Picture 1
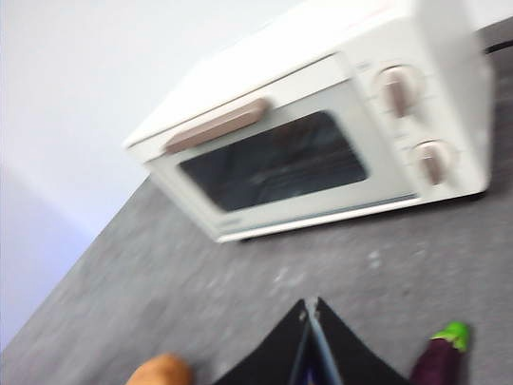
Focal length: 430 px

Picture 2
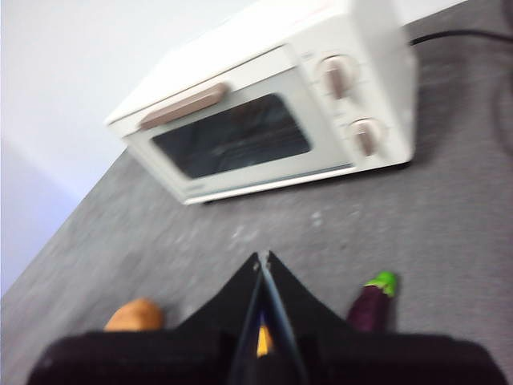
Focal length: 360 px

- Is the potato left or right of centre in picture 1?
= left
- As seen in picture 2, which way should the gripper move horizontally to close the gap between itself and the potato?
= left
